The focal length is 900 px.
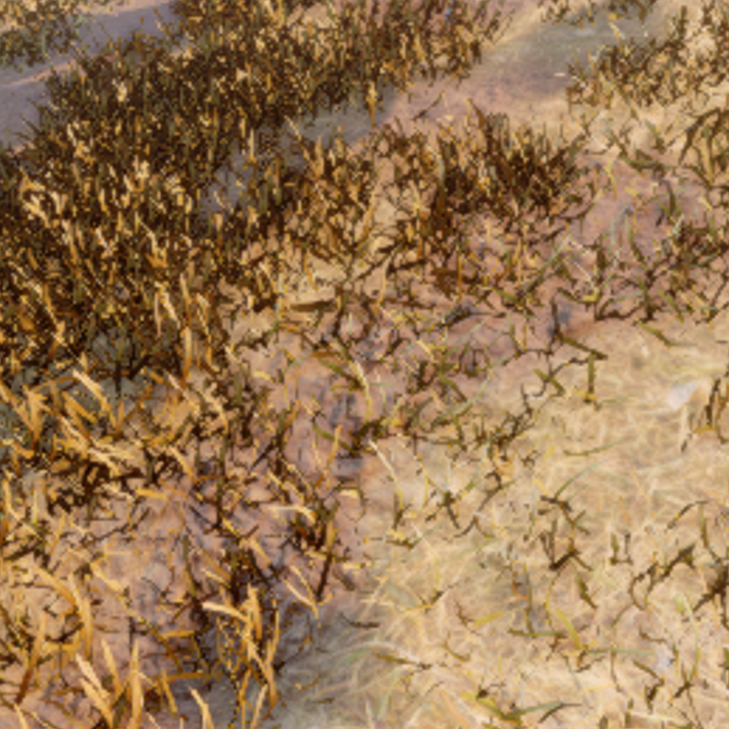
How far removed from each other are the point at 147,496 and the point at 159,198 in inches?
108

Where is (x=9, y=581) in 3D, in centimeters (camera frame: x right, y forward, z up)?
(-180, 466, -110)

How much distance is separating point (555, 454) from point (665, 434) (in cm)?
58

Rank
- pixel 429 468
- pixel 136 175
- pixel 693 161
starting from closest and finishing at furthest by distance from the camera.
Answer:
1. pixel 429 468
2. pixel 693 161
3. pixel 136 175

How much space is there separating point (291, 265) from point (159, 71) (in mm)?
3892

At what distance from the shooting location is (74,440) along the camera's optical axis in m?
5.35

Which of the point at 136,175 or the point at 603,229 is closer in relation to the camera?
the point at 603,229

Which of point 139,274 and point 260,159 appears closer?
point 139,274

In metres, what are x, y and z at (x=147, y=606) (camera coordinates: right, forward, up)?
(-1.13, 4.79, -1.27)

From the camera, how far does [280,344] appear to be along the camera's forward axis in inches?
229

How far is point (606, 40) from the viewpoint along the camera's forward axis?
8.23m

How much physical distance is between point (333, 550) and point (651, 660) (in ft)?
5.28

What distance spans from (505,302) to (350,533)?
1.89 metres

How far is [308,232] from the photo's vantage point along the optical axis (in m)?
6.44

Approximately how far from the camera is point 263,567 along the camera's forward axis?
15.3 ft

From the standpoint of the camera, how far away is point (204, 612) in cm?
441

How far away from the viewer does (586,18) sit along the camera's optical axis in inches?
342

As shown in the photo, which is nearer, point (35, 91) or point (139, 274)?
point (139, 274)

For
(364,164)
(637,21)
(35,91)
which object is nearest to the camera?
(364,164)

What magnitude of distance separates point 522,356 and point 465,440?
27.6 inches

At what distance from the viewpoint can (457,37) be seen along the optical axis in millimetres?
8240

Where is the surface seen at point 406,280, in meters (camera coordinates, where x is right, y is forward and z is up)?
(0.29, 6.05, 0.57)

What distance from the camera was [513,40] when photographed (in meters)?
8.66
